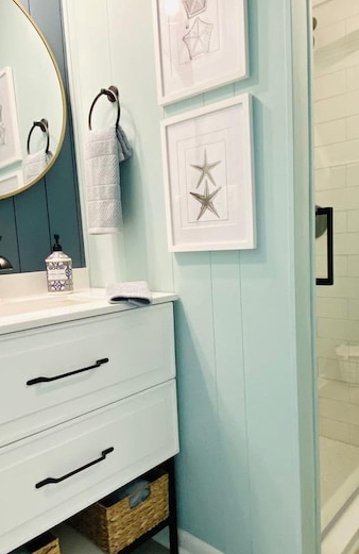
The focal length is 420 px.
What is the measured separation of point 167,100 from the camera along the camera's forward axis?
1.29 m

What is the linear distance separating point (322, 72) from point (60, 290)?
1.32 m

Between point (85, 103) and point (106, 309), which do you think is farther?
point (85, 103)

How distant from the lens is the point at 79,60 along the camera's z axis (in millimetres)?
1651

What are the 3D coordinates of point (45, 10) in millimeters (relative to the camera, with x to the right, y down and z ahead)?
(-474, -977, 1667)

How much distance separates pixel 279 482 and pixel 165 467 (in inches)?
18.0

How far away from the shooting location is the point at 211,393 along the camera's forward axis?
131 cm

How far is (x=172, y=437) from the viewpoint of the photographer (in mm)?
1394

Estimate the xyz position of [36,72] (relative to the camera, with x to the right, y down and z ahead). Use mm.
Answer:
(-497, -733, 1633)

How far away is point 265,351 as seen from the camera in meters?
1.14

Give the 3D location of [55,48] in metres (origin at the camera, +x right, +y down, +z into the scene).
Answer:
(-0.45, -0.85, 1.69)

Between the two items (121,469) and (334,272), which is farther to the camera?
(334,272)

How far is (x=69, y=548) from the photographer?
137cm

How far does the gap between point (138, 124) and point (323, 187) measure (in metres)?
0.74

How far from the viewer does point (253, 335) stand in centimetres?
117

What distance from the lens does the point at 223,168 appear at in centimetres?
116

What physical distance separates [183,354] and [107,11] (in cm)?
119

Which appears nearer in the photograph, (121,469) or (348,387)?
(121,469)

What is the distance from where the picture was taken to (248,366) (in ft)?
3.92

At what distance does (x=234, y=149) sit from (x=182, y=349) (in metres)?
0.66

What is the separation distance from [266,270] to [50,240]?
3.02 feet
